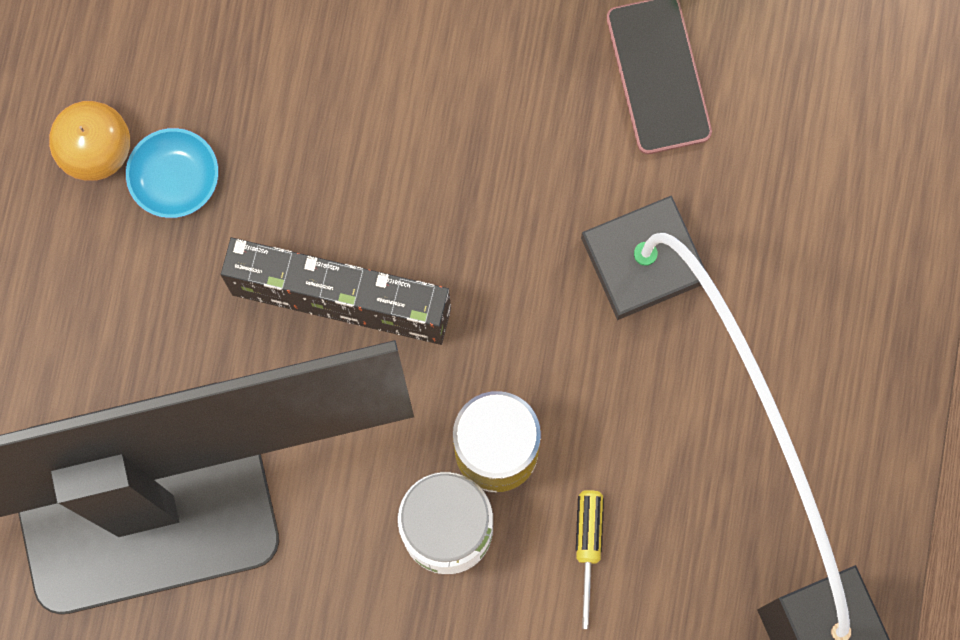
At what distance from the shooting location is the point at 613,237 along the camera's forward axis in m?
1.934

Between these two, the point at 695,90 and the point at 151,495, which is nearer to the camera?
the point at 151,495

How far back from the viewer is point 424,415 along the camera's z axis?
1.931 metres

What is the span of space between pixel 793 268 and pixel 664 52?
232mm

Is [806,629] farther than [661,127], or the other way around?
[661,127]

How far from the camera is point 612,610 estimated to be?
6.221 ft

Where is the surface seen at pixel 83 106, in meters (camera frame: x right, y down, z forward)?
(-0.355, -0.191, 1.929)

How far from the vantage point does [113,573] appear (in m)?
1.896

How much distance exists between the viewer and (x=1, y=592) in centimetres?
190.3

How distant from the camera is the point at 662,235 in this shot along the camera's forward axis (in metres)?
1.825

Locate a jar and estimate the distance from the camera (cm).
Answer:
(446,523), 180.9 cm

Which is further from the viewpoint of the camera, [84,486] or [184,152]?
[184,152]

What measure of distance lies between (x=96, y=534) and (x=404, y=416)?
31.2 cm

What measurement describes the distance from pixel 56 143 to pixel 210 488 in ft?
1.106

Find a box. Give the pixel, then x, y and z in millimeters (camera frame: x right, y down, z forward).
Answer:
(336, 291), at (-124, -25, 1863)

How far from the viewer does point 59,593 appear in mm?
1893

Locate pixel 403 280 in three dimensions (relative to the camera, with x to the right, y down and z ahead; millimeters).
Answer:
(-66, -34, 1865)

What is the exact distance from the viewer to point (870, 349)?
1.940m

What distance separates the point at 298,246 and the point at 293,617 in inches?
13.19
